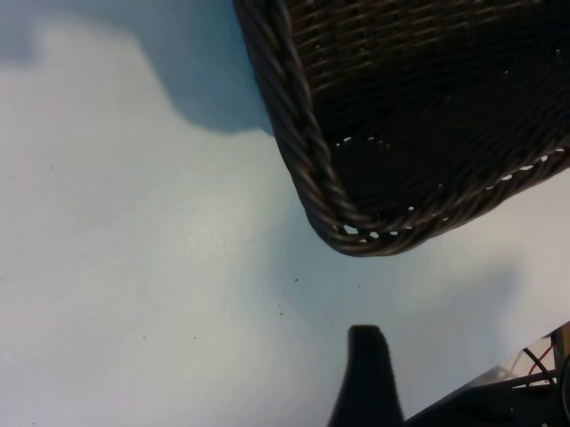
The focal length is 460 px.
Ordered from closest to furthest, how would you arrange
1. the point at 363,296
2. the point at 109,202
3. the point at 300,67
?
the point at 300,67 < the point at 109,202 < the point at 363,296

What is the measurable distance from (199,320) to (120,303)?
0.133 ft

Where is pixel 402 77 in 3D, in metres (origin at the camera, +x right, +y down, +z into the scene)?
(0.055, -0.061, 0.227)

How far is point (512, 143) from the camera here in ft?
0.639

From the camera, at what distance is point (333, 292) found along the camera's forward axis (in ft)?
0.876

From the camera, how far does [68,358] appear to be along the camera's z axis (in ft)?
0.704

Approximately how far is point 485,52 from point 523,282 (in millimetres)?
177

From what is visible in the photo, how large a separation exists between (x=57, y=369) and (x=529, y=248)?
0.986 ft

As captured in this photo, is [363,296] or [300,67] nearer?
[300,67]

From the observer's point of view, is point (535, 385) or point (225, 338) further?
point (535, 385)

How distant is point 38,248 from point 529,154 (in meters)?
0.206

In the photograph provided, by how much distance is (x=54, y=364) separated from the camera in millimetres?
213

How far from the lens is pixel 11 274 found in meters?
0.194

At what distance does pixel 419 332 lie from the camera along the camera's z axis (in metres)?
0.306

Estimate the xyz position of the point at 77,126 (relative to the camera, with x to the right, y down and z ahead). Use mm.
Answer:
(-86, -30, 187)

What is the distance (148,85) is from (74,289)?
9.6 centimetres

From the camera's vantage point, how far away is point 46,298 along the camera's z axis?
0.202m

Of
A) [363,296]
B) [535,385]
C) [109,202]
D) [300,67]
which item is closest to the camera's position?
[300,67]

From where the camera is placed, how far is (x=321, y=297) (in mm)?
265

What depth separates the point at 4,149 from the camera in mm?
179

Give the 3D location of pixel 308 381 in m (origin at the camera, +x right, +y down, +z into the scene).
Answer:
(0.011, 0.108, 0.278)

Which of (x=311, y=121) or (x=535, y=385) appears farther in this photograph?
(x=535, y=385)

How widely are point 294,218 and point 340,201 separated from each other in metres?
0.082
